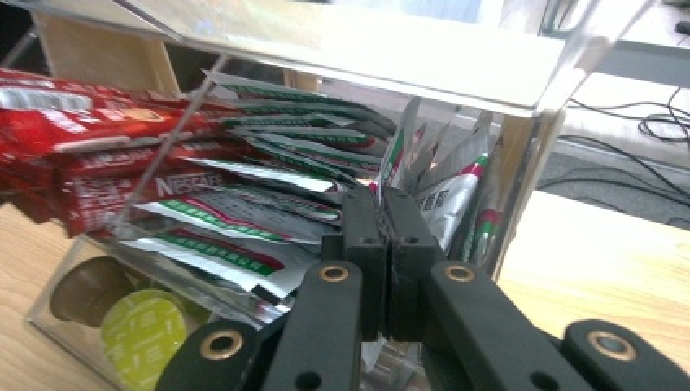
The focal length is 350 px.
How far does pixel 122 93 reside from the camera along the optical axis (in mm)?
189

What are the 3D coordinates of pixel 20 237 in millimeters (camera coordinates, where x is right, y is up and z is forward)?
(-368, -46, 399)

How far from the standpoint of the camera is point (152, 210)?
13.7 centimetres

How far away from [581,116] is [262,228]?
208.3cm

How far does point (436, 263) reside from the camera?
0.255 ft

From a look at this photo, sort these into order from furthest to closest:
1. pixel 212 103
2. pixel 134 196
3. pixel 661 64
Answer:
pixel 661 64, pixel 212 103, pixel 134 196

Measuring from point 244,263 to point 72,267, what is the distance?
0.678 ft

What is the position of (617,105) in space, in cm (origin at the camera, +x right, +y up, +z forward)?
(143.0, 47.5, 182.7)

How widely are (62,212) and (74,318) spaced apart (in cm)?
17.1

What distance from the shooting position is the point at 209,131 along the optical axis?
159mm

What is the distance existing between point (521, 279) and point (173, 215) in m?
0.331

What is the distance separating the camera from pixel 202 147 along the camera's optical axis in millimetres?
160

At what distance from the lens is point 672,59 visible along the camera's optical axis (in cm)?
138.6

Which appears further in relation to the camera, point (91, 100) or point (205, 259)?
point (91, 100)

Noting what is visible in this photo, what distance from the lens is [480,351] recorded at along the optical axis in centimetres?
5.2

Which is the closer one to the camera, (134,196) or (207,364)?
(207,364)

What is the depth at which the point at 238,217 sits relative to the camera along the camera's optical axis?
137 millimetres
